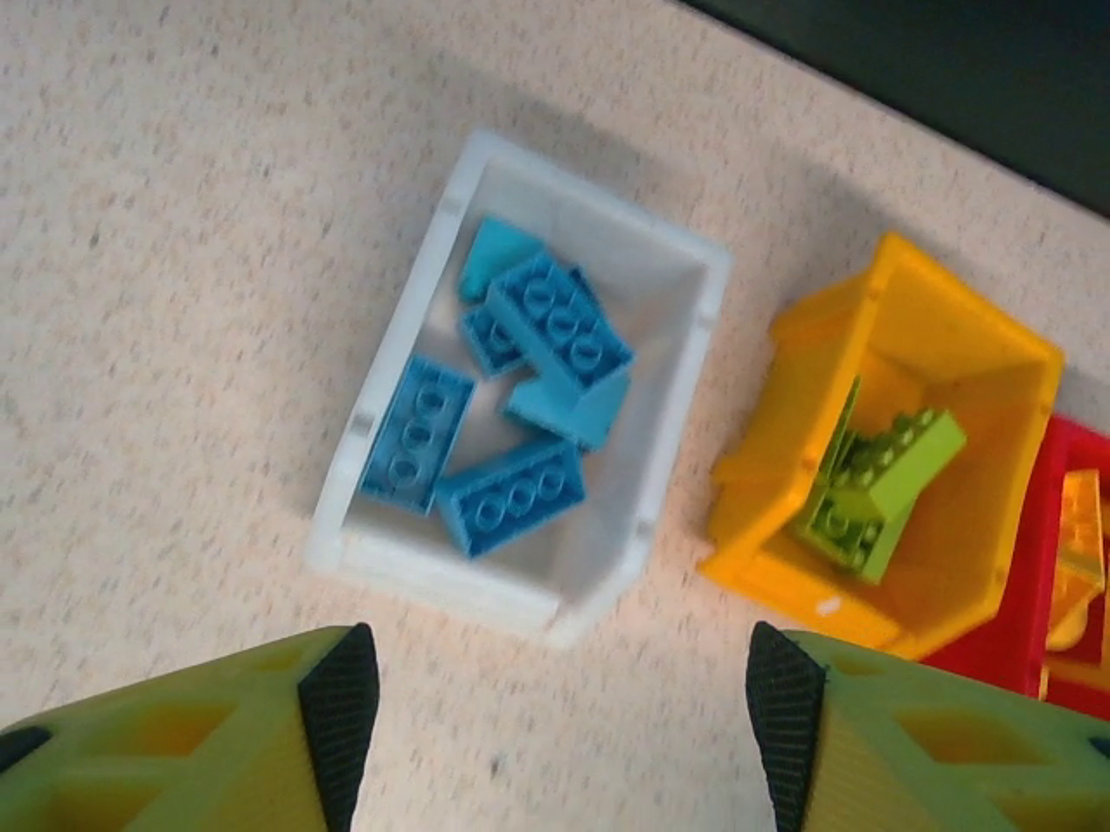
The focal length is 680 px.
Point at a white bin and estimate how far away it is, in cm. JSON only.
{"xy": [372, 538], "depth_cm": 26.1}
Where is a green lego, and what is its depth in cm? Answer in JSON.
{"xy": [885, 475], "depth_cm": 32.1}
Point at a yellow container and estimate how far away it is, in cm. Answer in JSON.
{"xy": [923, 342], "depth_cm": 36.3}
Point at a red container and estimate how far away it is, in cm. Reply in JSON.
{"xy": [999, 654], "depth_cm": 31.9}
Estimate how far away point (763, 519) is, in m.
0.29
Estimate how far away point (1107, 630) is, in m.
0.35
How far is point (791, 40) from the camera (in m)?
0.40
